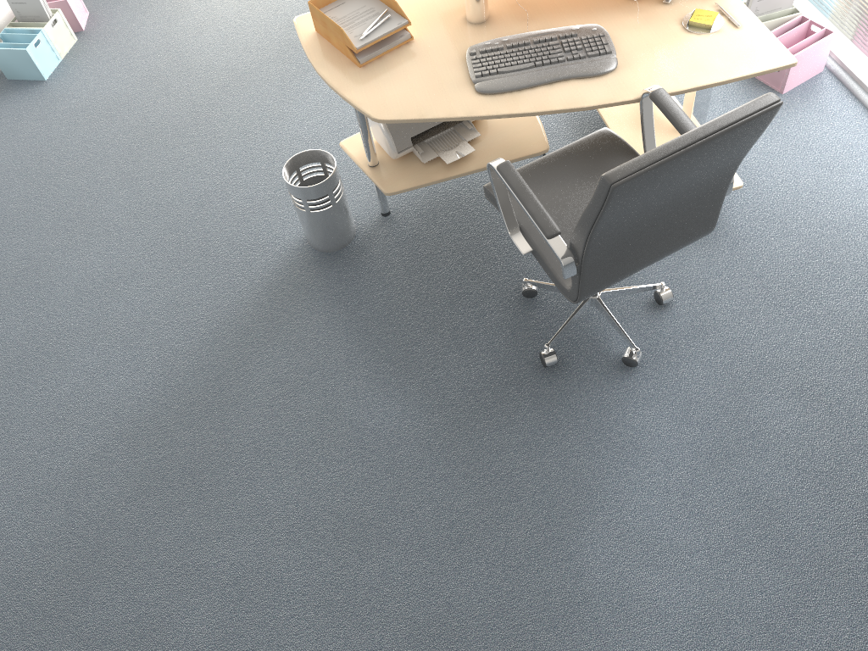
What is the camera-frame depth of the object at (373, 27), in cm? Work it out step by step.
Opposite edges: (359, 37), (388, 13)
Physical span across the view ≈ 12.8 cm
Apparent span = √((388 - 359)² + (37 - 13)²) = 38 px
Focal length ≈ 750 px
Depth = focal length · physical span / apparent span = 750 · 12.8 / 38 = 252.6 cm
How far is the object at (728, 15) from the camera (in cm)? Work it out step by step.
Opposite edges: (715, 3), (740, 27)
Physical span across the view ≈ 11.3 cm
Apparent span = √((740 - 715)² + (27 - 3)²) = 35 px
Depth = focal length · physical span / apparent span = 750 · 11.3 / 35 = 242.1 cm
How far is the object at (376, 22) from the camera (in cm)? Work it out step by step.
Opposite edges: (360, 38), (388, 11)
Physical span across the view ≈ 13.3 cm
Apparent span = √((388 - 360)² + (38 - 11)²) = 39 px
Depth = focal length · physical span / apparent span = 750 · 13.3 / 39 = 255.8 cm
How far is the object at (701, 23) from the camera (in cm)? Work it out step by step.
Opposite edges: (683, 19), (723, 25)
Physical span across the view ≈ 13.2 cm
Apparent span = √((723 - 683)² + (25 - 19)²) = 40 px
Depth = focal length · physical span / apparent span = 750 · 13.2 / 40 = 247.5 cm
